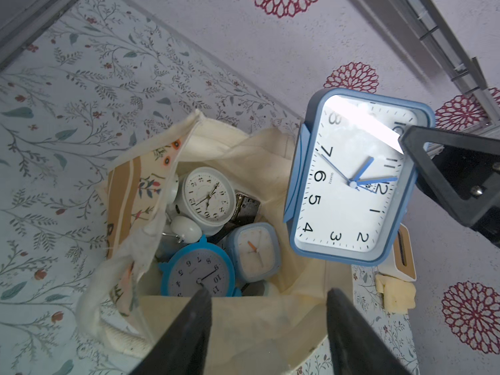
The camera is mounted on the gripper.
(1) Camera's-eye view: which sideways move, right or left, would risk hitting the white round clock @ 204,202?
a) left b) right
Solution: a
(2) Viewed from the camera, which direction does the blue alarm clock @ 200,267 move if it trades places with the slab-shaped blue clock @ 353,176: right or left?
a) right b) left
Solution: a
(3) If the slab-shaped blue clock @ 353,176 and the white round clock @ 204,202 were packed in a box in reverse order from how the photo shows them, which side would the white round clock @ 204,202 be on, left or right?
a) right b) left
Solution: a
(4) Sorting objects by depth in ascending order, with depth measured from the camera, which comes first, the blue alarm clock @ 200,267 or the slab-shaped blue clock @ 353,176?
a) the blue alarm clock b) the slab-shaped blue clock
Solution: b
(5) Stretching a string straight from the camera to each, which of the slab-shaped blue clock @ 353,176 or the white round clock @ 204,202 needs less string?
a) the slab-shaped blue clock b) the white round clock
Solution: a
